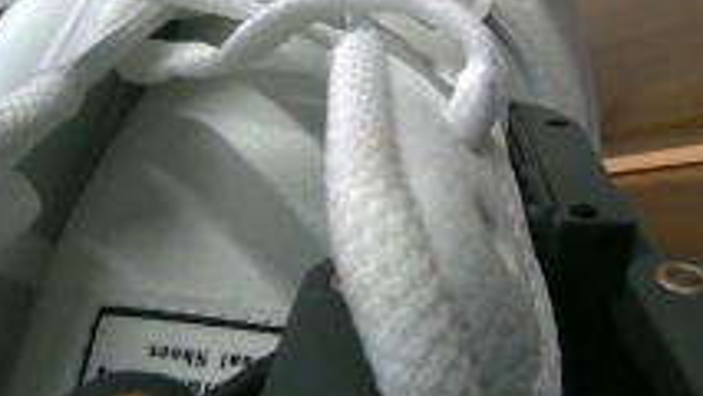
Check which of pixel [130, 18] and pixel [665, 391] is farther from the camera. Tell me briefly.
Pixel [130, 18], I'd say.
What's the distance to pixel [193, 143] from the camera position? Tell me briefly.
121 millimetres or so.
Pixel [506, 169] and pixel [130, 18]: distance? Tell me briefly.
Estimated: 65 millimetres.
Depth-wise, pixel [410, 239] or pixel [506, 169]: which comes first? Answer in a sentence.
The nearer one is pixel [410, 239].
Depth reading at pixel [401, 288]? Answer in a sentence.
Pixel [401, 288] sits about 65 millimetres away.
